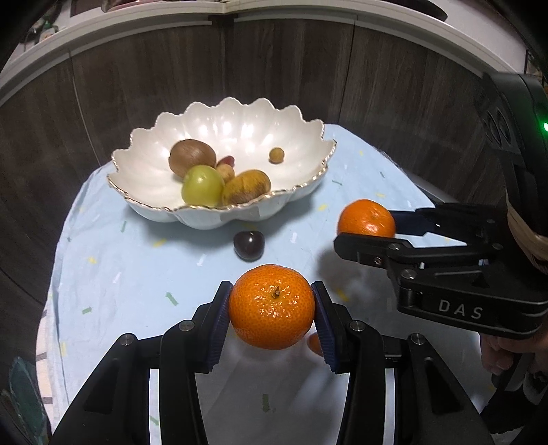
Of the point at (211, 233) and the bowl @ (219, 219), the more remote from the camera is the point at (211, 233).
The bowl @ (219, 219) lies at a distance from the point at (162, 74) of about forty-eight centimetres.
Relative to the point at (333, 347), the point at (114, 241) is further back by thirteen centimetres.
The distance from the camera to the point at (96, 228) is twenty centimetres.
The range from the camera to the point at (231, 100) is thirty-two centimetres.
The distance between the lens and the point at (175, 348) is six centimetres.
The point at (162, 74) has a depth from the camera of thirty-six centimetres.
